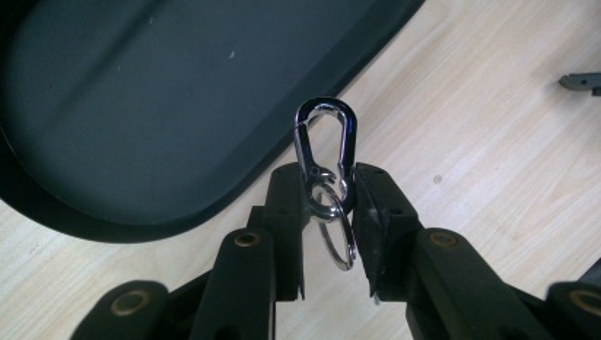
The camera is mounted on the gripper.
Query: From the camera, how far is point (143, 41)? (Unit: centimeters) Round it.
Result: 18
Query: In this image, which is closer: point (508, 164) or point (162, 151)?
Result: point (162, 151)
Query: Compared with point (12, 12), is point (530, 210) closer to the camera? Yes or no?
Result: no
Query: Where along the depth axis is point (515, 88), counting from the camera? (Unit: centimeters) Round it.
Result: 23
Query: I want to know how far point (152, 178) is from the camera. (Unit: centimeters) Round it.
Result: 19
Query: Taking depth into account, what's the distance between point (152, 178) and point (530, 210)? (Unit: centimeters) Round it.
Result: 27
